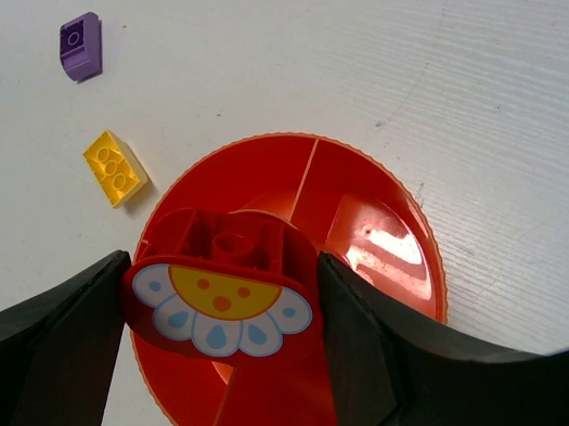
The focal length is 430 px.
**If the frame stays fixed, which way must the picture move to put the yellow brick @ 119,173 in the centre, right or left?**
right

**In a selfie-style mirrored version of this photo, is the yellow brick @ 119,173 on the left side?**
no

**To slide the purple lego @ 81,35 toward the centre of the photo, which side of it should I push, right or left?**
left

